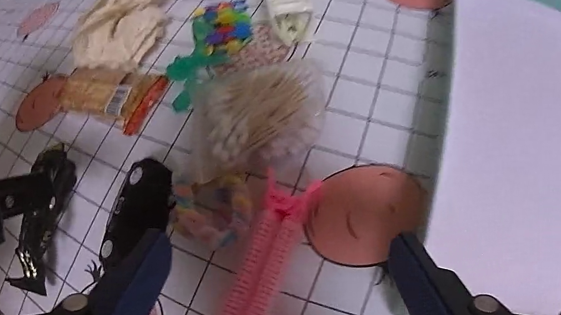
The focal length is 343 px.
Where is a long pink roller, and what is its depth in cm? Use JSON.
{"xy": [260, 277], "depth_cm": 15.4}
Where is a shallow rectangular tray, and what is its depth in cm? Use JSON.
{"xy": [549, 147], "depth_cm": 18.2}
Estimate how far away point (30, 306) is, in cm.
17.5
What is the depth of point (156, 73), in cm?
26.3
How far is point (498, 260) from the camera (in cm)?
15.7
